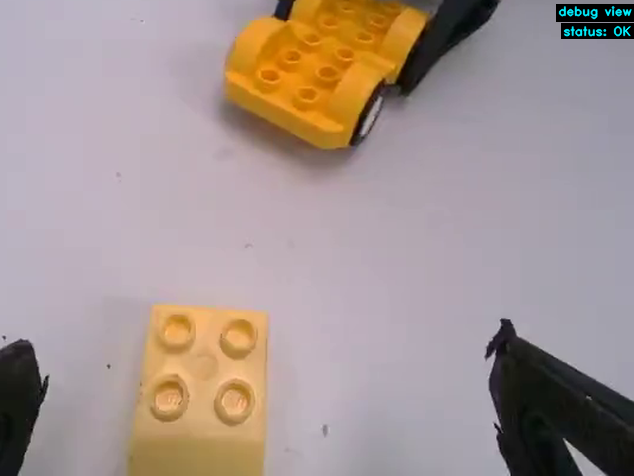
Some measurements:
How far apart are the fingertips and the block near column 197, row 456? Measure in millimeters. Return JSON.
{"estimate_mm": 33}
